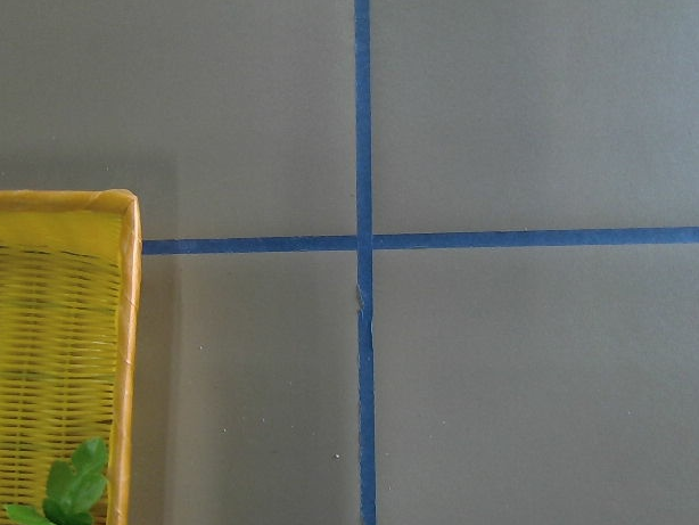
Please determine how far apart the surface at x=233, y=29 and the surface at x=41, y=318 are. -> Roughly 0.240 m in a straight line.
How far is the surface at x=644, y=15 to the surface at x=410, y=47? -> roughly 0.153 m
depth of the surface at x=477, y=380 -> It's roughly 0.345 m from the lens.
